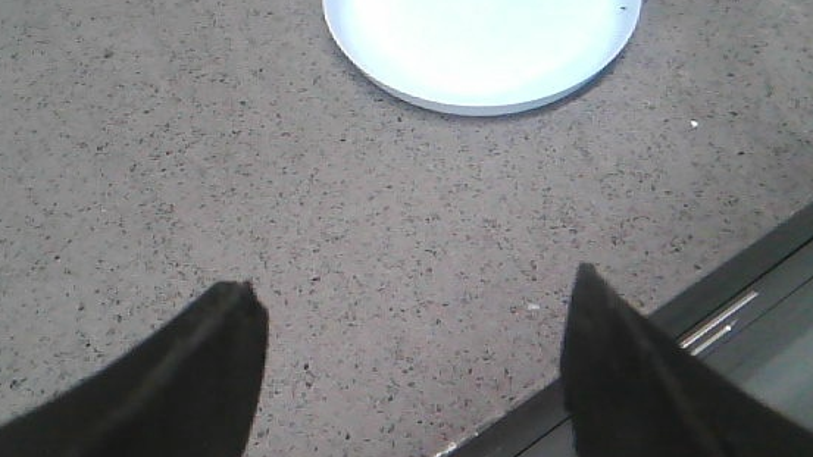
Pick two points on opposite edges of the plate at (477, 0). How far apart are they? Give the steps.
True size ~ 18.0 cm
Edge pixels: (324, 2), (640, 2)
Apparent size = 640 - 324 = 316 px
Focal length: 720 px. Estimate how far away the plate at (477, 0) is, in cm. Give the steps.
Depth = focal length * true size / apparent size = 720 * 18.0 / 316 = 41.0 cm
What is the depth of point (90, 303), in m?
0.336
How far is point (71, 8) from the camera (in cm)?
45.2
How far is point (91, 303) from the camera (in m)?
0.336
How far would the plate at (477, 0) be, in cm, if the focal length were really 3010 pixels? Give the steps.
Depth = focal length * true size / apparent size = 3010 * 18.0 / 316 = 171.5 cm
